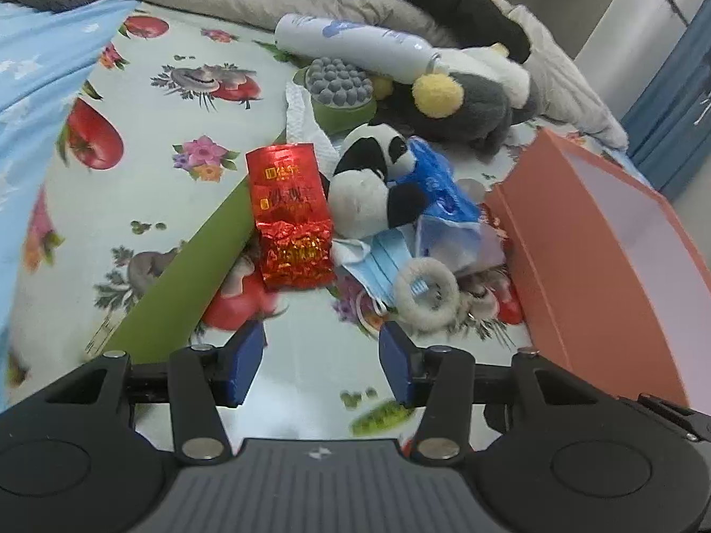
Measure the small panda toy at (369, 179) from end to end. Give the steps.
Real span ~ 8.6 cm
Opposite edges: (354, 130), (386, 229)
Span in pixels = sqrt((386 - 354)**2 + (229 - 130)**2) = 104 px
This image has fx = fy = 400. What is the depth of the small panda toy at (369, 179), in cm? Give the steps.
Distance from the camera = focal length * real span / span in pixels = 400 * 8.6 / 104 = 33.1 cm
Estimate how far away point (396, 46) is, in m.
0.41
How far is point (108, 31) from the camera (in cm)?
41.0
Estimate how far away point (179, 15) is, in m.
0.51
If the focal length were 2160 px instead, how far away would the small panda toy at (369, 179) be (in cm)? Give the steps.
Distance from the camera = focal length * real span / span in pixels = 2160 * 8.6 / 104 = 178.6 cm
